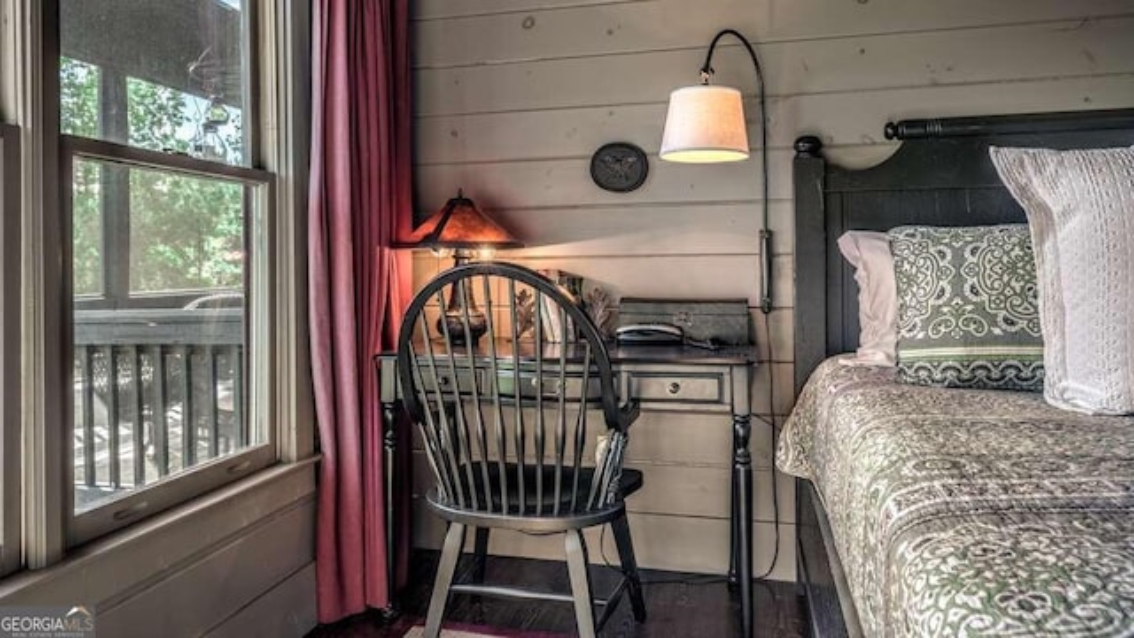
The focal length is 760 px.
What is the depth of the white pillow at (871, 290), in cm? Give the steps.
Endpoints: (862, 231), (882, 366)
True span ≈ 39.0 cm
Span in the image = sqrt((882 - 862)^2 + (366 - 231)^2) = 136 px
Distance = focal length * true span / span in the image = 760 * 39.0 / 136 = 217.9 cm
